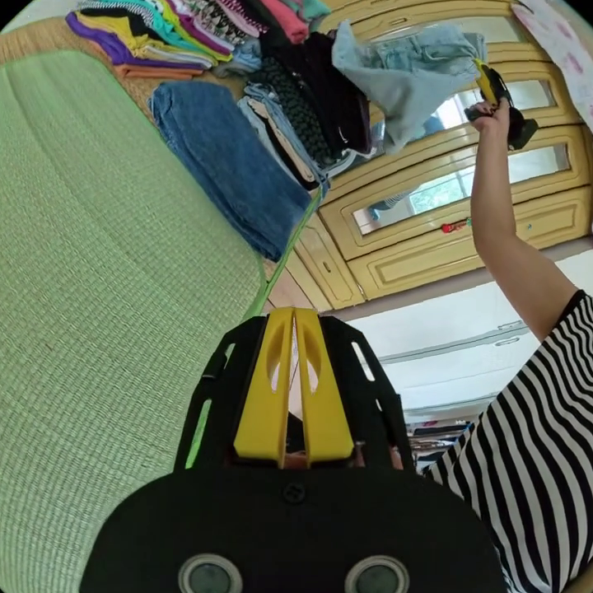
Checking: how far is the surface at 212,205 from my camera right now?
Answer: 60.9 cm, roughly.
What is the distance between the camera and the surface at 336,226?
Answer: Maybe 199.9 cm.
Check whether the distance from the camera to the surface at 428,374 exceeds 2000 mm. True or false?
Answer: true
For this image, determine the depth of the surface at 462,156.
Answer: Close to 131.1 cm.
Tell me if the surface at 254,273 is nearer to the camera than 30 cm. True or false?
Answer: false
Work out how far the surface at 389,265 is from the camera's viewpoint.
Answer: It's about 209.7 cm away.
